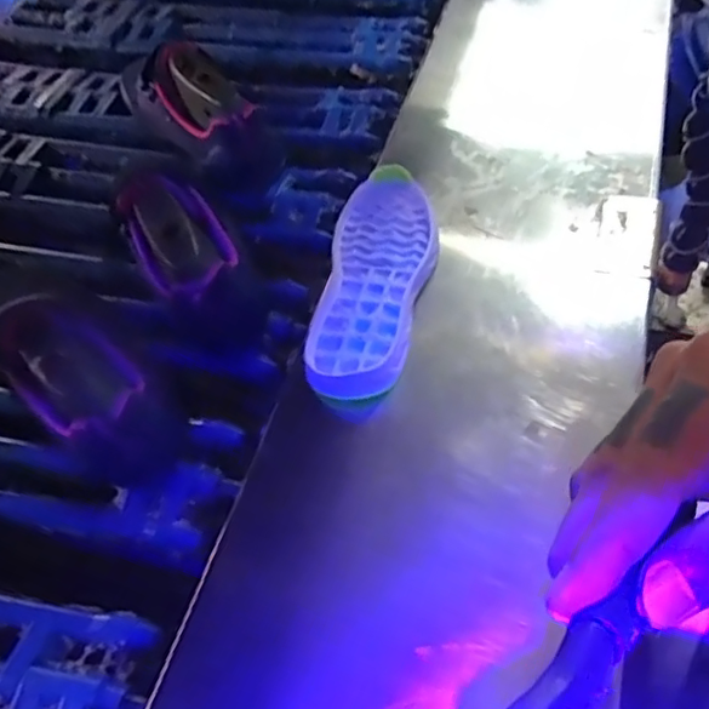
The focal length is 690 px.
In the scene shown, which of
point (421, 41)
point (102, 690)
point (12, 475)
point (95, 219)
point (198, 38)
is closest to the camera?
point (102, 690)

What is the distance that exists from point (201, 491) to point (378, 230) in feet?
0.778

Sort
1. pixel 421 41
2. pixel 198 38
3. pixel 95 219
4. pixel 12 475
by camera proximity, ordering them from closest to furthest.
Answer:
pixel 12 475, pixel 95 219, pixel 421 41, pixel 198 38

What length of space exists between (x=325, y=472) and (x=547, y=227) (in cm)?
26.7

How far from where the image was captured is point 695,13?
0.886 meters

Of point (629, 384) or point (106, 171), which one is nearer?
point (629, 384)

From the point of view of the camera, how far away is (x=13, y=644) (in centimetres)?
45.2

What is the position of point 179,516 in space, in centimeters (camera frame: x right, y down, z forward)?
(-11.1, 10.9, 48.3)

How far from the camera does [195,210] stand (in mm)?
550

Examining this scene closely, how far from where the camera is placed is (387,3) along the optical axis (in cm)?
87.7

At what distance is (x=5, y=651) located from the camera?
0.451 metres

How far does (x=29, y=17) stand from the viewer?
946 mm

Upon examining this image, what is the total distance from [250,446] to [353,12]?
1.992 feet

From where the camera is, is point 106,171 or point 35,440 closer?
point 35,440

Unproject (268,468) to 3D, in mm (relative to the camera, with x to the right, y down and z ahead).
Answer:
(-63, 90, 558)

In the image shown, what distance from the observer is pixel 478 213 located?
1.845 feet

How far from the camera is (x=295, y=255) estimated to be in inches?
24.24

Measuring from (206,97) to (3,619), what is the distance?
1.381 ft

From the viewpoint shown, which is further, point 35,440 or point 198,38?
point 198,38

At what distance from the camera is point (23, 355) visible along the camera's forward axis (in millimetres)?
466

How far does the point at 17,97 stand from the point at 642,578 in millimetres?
863

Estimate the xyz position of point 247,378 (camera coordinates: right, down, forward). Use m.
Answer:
(-0.075, 0.019, 0.541)

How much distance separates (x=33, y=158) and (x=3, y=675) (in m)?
0.497
